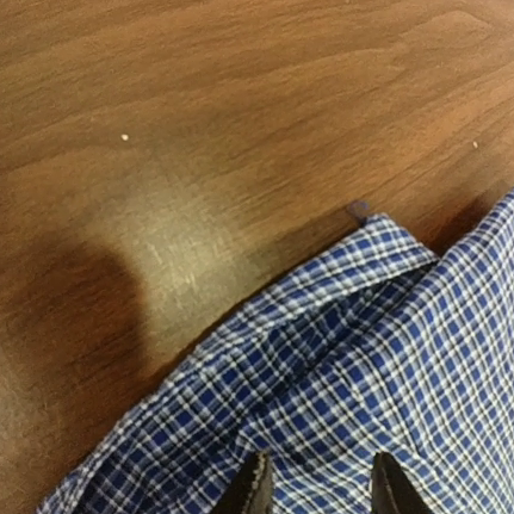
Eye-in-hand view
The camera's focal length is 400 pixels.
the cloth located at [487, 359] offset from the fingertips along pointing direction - 1.5 inches.
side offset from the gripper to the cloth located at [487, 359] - 2.2 inches right.
